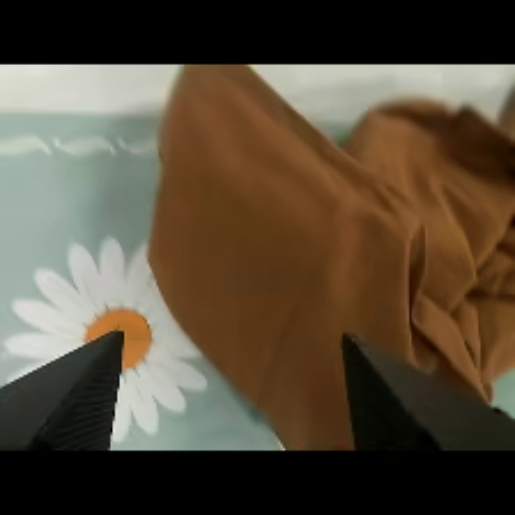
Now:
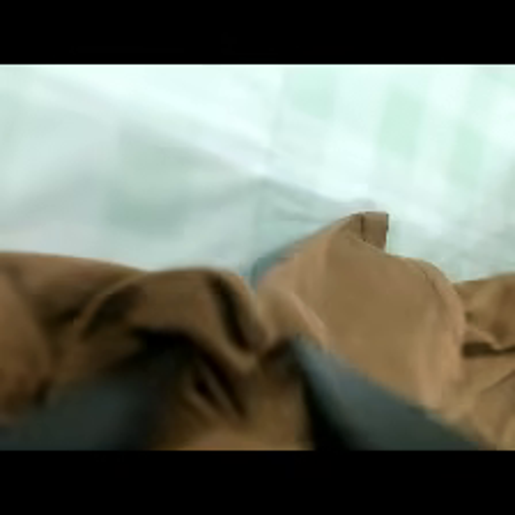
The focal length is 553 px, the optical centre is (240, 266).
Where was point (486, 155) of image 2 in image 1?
out of view
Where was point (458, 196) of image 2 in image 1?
out of view
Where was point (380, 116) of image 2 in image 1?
out of view
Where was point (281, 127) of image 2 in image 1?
out of view
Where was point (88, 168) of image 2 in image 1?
out of view
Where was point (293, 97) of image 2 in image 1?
out of view
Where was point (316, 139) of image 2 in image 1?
out of view
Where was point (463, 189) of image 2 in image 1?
out of view
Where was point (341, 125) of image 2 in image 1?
out of view
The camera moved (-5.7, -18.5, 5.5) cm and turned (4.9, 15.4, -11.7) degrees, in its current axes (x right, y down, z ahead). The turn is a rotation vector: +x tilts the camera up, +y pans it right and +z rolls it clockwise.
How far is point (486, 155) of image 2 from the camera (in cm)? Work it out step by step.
Match in image 1: out of view, so can't triangulate
Depth ≈ 38.2 cm
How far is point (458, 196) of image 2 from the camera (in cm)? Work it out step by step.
Match in image 1: out of view, so can't triangulate
Depth ≈ 37.0 cm
